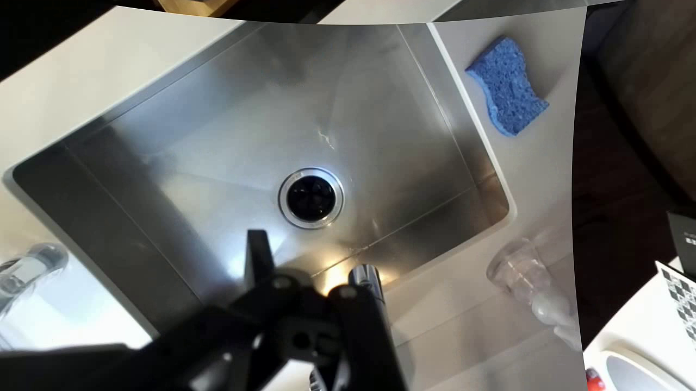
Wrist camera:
What distance separates the point at <325, 329> from the camera?
9.1 centimeters
What's the depth of the point at <145, 360> in this frame?
8.3 centimeters
How far do you reckon the point at <325, 329> is from the point at <360, 333>?
0.9 centimeters
Depth of the point at <379, 327> from the viewer?
8.9 centimeters
